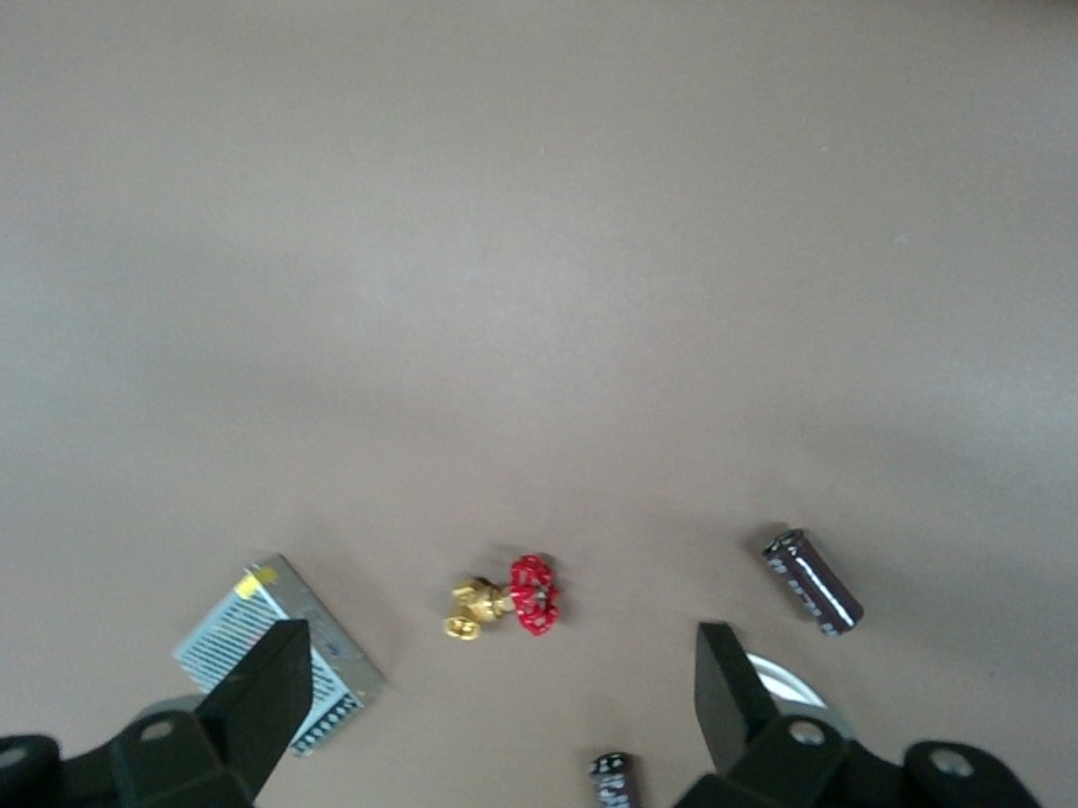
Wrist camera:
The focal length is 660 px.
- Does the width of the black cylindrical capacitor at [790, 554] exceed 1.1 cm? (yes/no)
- yes
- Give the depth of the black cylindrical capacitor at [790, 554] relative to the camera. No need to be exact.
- about 39 cm
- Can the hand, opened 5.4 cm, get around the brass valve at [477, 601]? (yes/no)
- yes
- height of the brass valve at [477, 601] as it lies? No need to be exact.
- about 4 cm
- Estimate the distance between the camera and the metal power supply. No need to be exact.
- about 46 cm
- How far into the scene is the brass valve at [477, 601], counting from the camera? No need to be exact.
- about 44 cm
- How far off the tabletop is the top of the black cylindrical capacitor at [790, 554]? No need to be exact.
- about 3 cm
